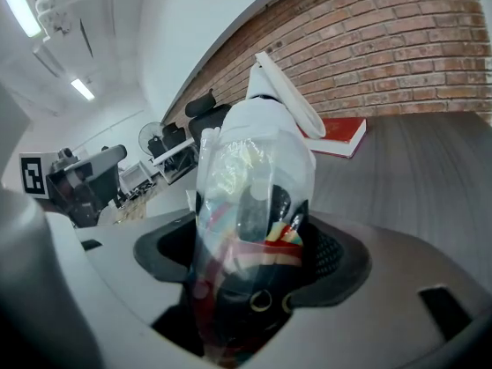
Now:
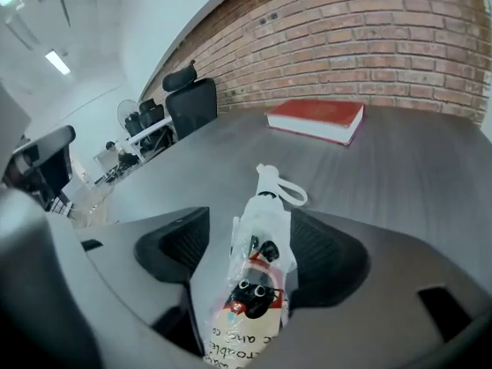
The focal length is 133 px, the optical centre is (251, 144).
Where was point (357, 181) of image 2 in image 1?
[356, 190]
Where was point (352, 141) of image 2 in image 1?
[354, 153]
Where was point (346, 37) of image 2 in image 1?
[346, 55]
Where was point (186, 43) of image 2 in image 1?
[203, 73]
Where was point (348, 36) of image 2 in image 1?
[348, 54]
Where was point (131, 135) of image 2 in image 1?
[155, 156]
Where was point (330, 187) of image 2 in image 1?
[332, 196]
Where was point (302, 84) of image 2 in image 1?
[311, 102]
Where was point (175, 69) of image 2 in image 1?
[194, 95]
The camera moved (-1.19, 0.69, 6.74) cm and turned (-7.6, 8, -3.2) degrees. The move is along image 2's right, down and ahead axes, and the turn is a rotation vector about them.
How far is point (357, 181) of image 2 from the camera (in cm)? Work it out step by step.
Match in image 1: (356, 190)
Lens distortion: too large to triangulate
Depth by eye ~ 19.7 cm
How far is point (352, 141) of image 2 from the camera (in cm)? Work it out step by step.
Match in image 1: (354, 153)
Lens distortion: too large to triangulate
Depth by eye ~ 28.4 cm
